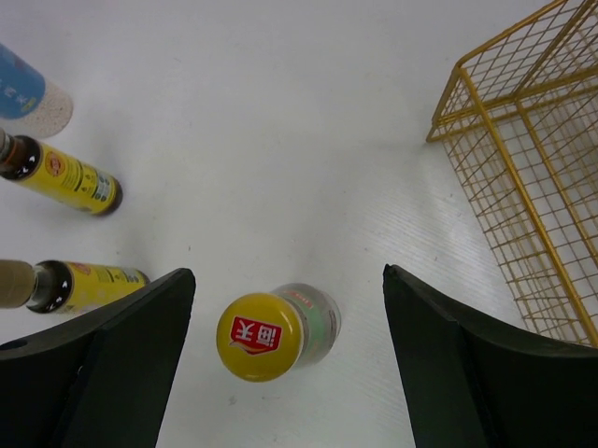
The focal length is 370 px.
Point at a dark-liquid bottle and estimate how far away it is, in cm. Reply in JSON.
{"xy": [32, 163], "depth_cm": 26.9}
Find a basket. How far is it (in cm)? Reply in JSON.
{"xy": [516, 117], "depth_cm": 33.5}
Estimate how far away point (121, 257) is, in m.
0.357
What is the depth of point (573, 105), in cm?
32.9
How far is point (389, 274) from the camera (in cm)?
14.0
